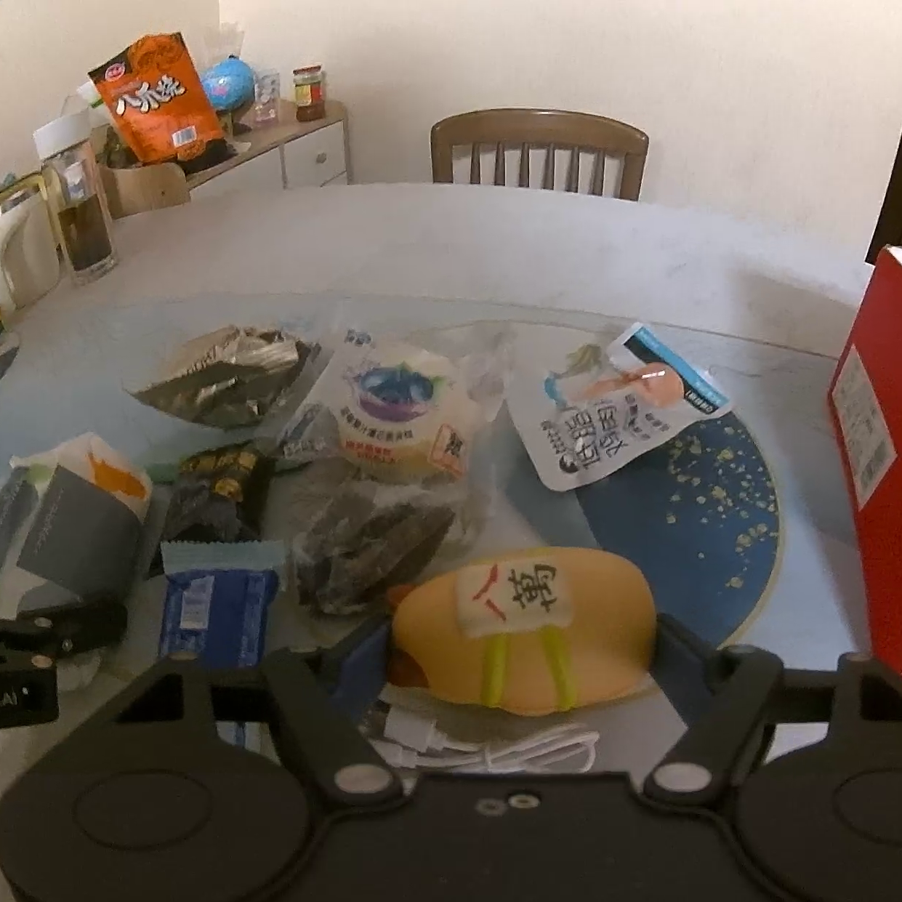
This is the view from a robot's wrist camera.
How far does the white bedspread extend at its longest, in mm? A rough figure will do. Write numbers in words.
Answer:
Not in the image
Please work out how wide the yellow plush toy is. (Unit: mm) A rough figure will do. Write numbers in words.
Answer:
Thirty-nine millimetres
